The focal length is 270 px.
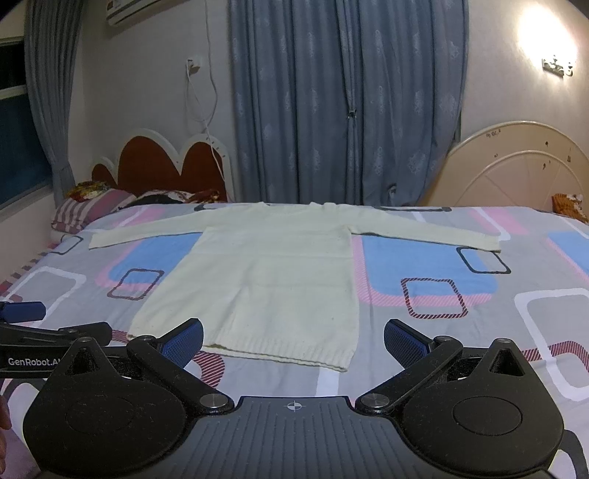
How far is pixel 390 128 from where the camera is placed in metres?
1.324

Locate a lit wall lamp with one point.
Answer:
[552, 55]

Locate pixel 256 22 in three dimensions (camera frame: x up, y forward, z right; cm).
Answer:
(133.2, 113.3, -22.7)

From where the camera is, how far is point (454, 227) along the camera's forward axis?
601 mm

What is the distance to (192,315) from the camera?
39.9cm

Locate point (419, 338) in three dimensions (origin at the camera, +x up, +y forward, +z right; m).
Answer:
(-0.033, 0.097, 0.050)

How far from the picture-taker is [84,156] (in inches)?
67.65

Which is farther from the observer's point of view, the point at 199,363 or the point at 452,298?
the point at 452,298

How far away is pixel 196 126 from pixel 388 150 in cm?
124.2

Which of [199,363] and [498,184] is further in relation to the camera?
[498,184]

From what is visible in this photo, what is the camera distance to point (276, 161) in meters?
1.532

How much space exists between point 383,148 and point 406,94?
0.355m

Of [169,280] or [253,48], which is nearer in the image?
[169,280]

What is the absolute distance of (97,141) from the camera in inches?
67.02

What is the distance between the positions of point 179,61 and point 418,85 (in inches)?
60.87

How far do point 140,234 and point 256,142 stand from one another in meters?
1.045

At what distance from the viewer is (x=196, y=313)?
0.403 m

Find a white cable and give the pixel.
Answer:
[206,123]

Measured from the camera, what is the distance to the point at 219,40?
1311mm
